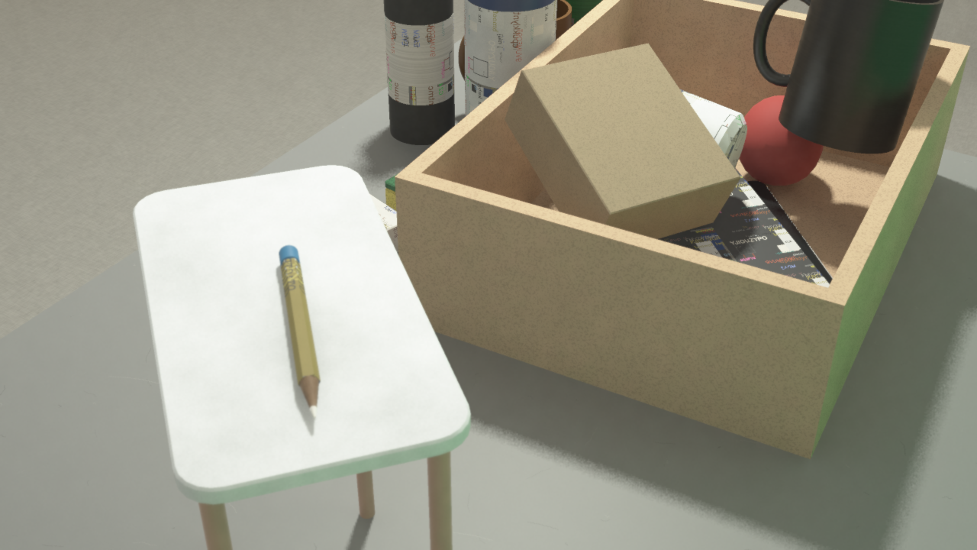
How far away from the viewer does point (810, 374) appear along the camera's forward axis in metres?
0.707

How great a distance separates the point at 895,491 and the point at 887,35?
12.96 inches

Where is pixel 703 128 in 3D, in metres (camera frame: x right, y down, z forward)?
(0.146, -0.099, 0.805)

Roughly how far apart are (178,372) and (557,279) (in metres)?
0.351

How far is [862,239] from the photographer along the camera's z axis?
0.727 meters

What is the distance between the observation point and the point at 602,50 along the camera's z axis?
1031mm

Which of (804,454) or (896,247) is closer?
(804,454)

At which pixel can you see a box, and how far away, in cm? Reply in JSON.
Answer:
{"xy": [620, 143], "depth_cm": 78.0}

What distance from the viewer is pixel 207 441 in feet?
1.392

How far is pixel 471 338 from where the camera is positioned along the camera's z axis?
2.724ft

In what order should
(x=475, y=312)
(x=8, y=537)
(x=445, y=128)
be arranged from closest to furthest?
(x=8, y=537)
(x=475, y=312)
(x=445, y=128)

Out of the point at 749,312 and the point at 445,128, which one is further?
the point at 445,128

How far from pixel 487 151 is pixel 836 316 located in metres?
0.304

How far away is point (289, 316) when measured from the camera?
1.560ft

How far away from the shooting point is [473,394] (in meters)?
0.789

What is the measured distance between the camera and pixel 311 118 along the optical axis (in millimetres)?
2455

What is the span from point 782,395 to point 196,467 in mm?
421

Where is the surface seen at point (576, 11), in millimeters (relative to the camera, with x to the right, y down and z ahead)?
(82, -246, 1104)
